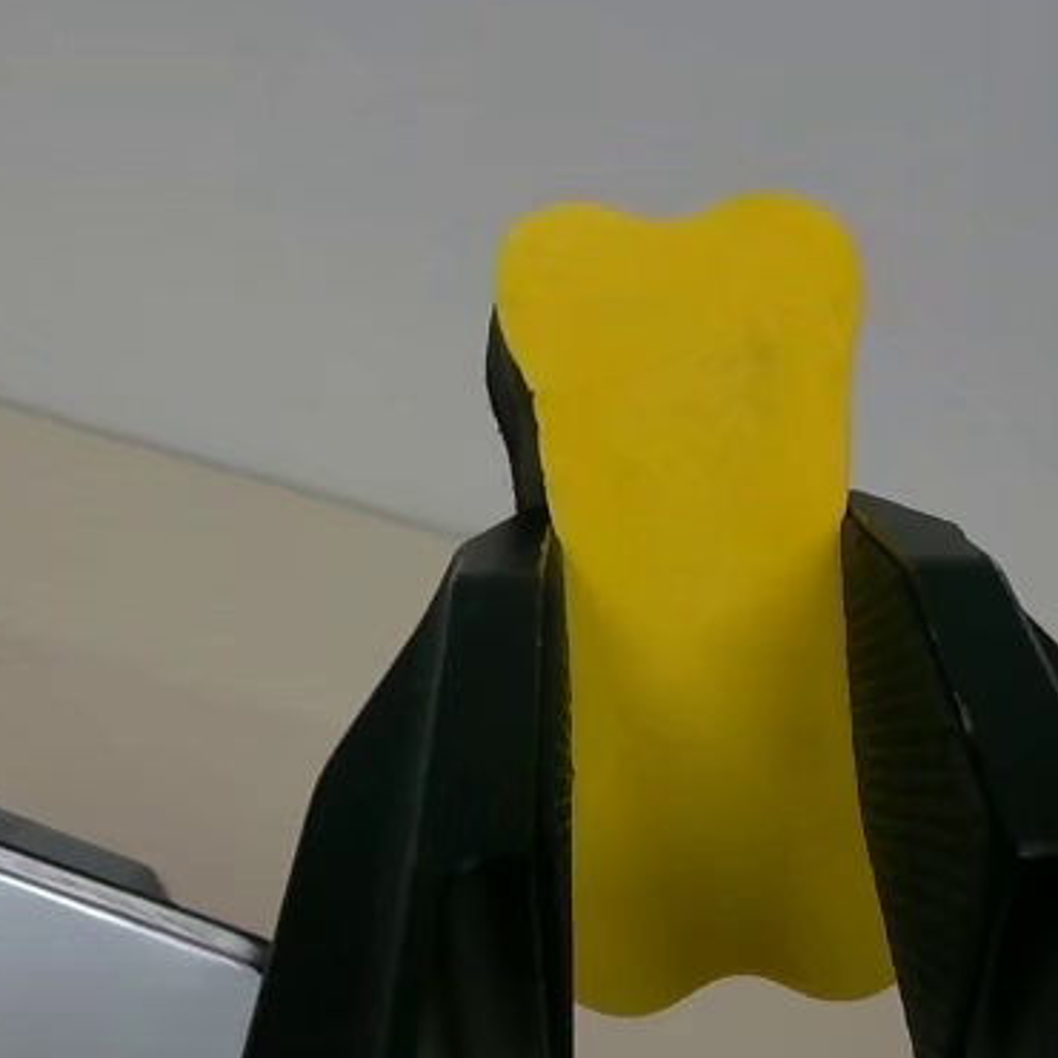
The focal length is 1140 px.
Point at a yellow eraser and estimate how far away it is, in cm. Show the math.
Pixel: (701, 616)
Edges: (676, 220), (721, 976)
Size in the image = sqrt((721 - 676)**2 + (976 - 220)**2) = 757 px
Actual size ~ 6.4 cm
Depth = focal length * actual size / size in the image = 1140 * 6.4 / 757 = 9.6 cm
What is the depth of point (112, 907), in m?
0.24
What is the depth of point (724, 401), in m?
0.10
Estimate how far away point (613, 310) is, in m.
0.10
